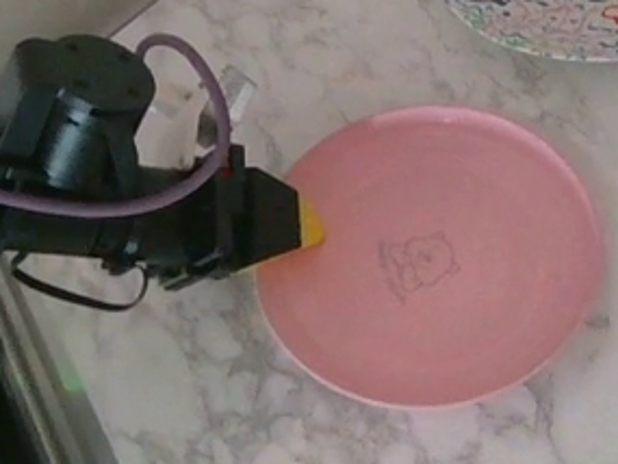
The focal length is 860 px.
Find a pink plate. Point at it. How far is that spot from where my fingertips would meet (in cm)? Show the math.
Where the fingertips would meet: at (228, 460), depth ≈ 9.3 cm
Pink plate: at (452, 276), depth ≈ 49.7 cm
Ahead = object depth - fingertip depth = 49.7 - 9.3 = 40.4 cm
Right of the fingertips ≈ 13.3 cm
Down from the fingertips ≈ 4.9 cm
Straight-line distance = √(ahead² + right² + down²) = √(40.4² + 13.3² + 4.9²) = 42.8 cm
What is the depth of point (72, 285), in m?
0.63
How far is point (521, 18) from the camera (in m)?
0.57
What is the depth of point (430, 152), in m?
0.55
